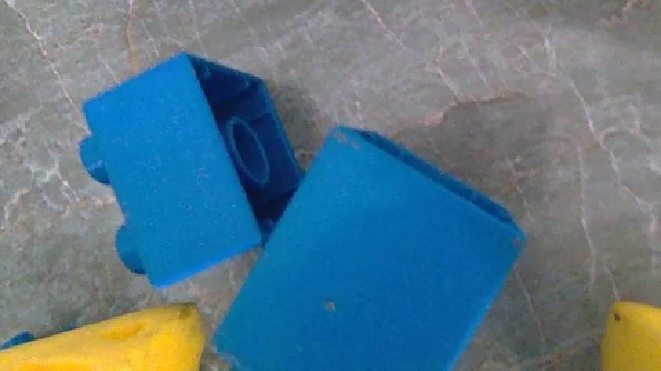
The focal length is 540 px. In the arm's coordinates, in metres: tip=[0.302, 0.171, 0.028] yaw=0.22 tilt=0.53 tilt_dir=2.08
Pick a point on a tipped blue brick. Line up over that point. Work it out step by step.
Tipped blue brick: pixel (369, 302)
Spot straight below the gripper: (403, 329)
Offset right in the image ≈ -0.002 m
Offset up in the image ≈ 0.010 m
Image right, in the arm's axes = (cos(yaw), sin(yaw)) = (cos(0.22), sin(0.22)) = (0.976, 0.218)
Image up, in the arm's axes = (-sin(yaw), cos(yaw)) = (-0.218, 0.976)
Move = offset right × image right + offset up × image up = -0.002 × (0.976, 0.218) + 0.010 × (-0.218, 0.976) = (-0.004, 0.009) m
New position = tip + move = (0.302, 0.171) + (-0.004, 0.009) = (0.298, 0.180) m
Distance to move = √((-0.004)² + 0.009²) = 0.010 m
Lined up to begin with (within 0.02 m)? 0.010 < 0.02, so yes
